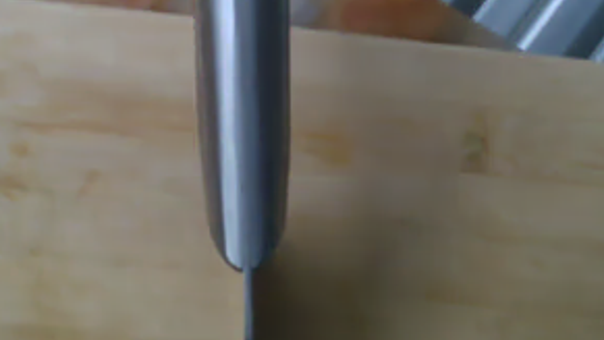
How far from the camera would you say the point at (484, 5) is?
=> 309 mm
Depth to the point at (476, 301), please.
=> 286 mm
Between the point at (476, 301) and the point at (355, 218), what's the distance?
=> 43 mm
